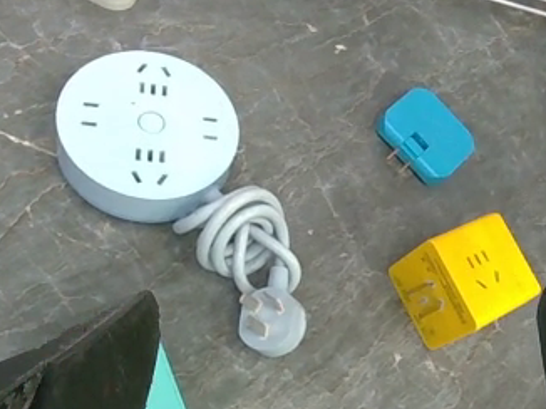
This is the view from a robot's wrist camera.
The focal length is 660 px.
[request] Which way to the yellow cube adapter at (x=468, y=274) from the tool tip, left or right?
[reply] Right.
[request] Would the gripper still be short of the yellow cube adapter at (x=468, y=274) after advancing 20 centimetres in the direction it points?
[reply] No.
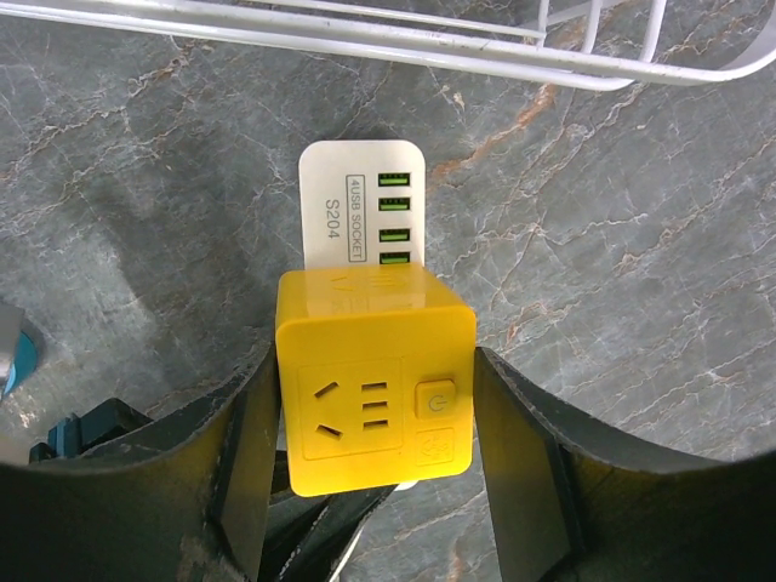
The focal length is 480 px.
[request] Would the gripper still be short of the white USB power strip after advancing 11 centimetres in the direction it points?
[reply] No.
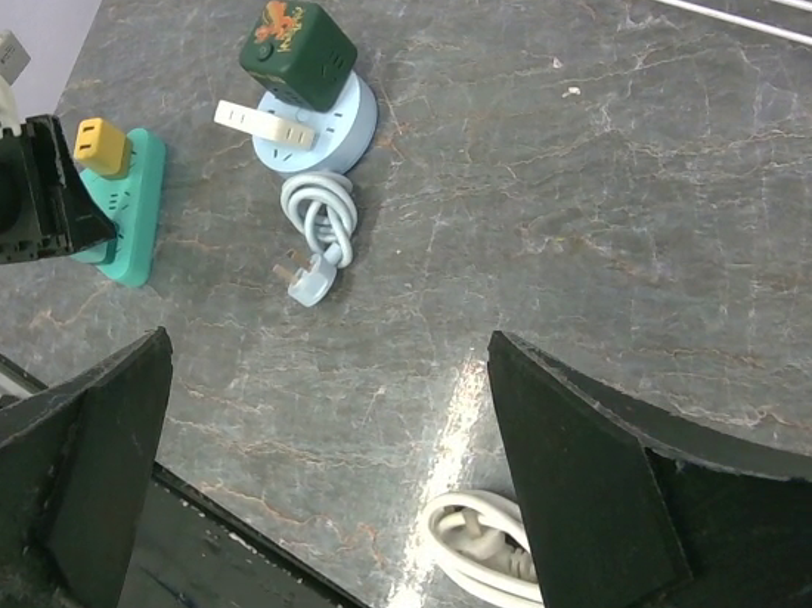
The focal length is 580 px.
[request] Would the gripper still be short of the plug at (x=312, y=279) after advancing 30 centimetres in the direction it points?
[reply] No.
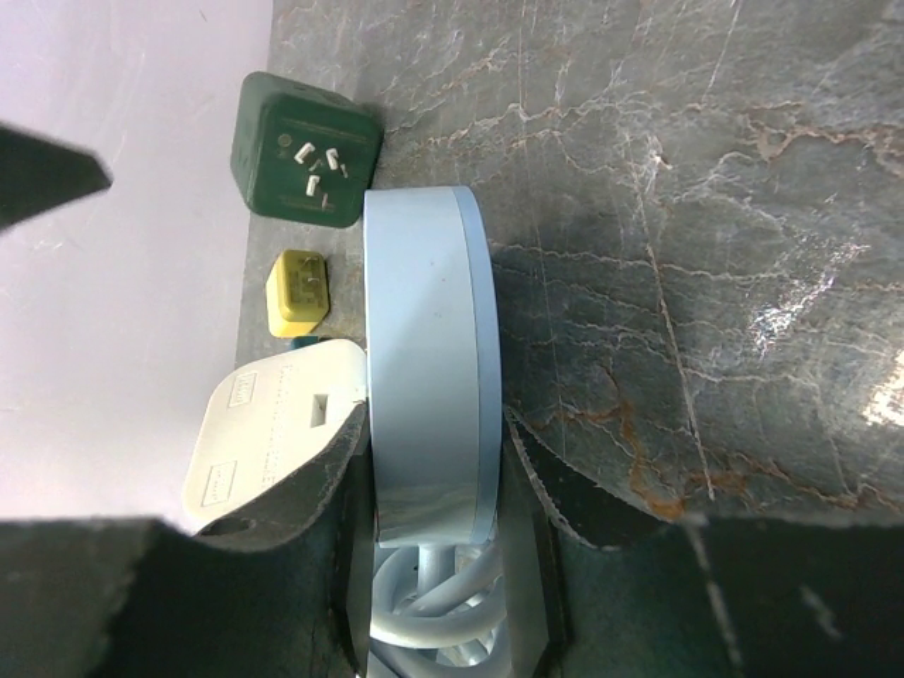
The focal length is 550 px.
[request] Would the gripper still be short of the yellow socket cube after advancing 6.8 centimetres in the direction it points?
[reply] Yes.
